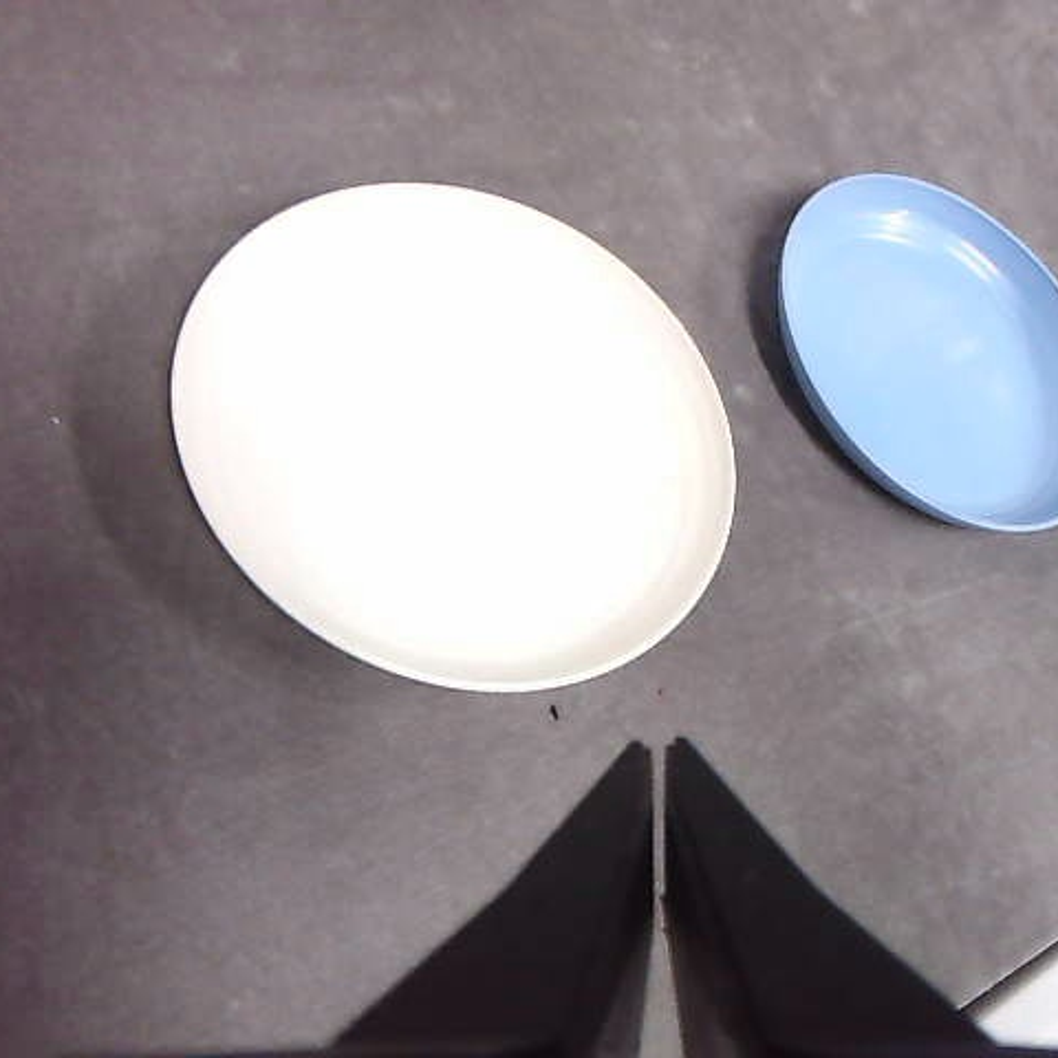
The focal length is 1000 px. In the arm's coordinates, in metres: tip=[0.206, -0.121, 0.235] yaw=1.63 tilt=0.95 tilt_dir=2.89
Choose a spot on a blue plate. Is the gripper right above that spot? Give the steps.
Blue plate: pixel (946, 351)
Going straight down, the gripper lands at: (380, 976)
Gap right in the picture ≈ 0.244 m
Gap up in the picture ≈ 0.303 m
Picture right, in the arm's axes = (cos(yaw), sin(yaw)) = (cos(1.63), sin(1.63)) = (-0.059, 0.998)
Picture up, in the arm's axes = (-sin(yaw), cos(yaw)) = (-0.998, -0.059)
Move = gap right · picture right + gap up · picture up = 0.244 · (-0.059, 0.998) + 0.303 · (-0.998, -0.059) = (-0.317, 0.226) m
Target = tip + move = (0.206, -0.121) + (-0.317, 0.226) = (-0.111, 0.105) m
Length of the move = √((-0.317)² + 0.226²) = 0.389 m
Lined up (within 0.02 m)? 0.389 ≥ 0.02, so no
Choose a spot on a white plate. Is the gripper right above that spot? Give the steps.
White plate: pixel (450, 433)
Going straight down, the gripper lands at: (380, 976)
Gap right in the picture ≈ -0.002 m
Gap up in the picture ≈ 0.182 m
Picture right, in the arm's axes = (cos(yaw), sin(yaw)) = (cos(1.63), sin(1.63)) = (-0.059, 0.998)
Picture up, in the arm's axes = (-sin(yaw), cos(yaw)) = (-0.998, -0.059)
Move = gap right · picture right + gap up · picture up = -0.002 · (-0.059, 0.998) + 0.182 · (-0.998, -0.059) = (-0.182, -0.013) m
Target = tip + move = (0.206, -0.121) + (-0.182, -0.013) = (0.024, -0.134) m
Length of the move = √((-0.182)² + (-0.013)²) = 0.182 m
Lined up (within 0.02 m)? 0.182 ≥ 0.02, so no
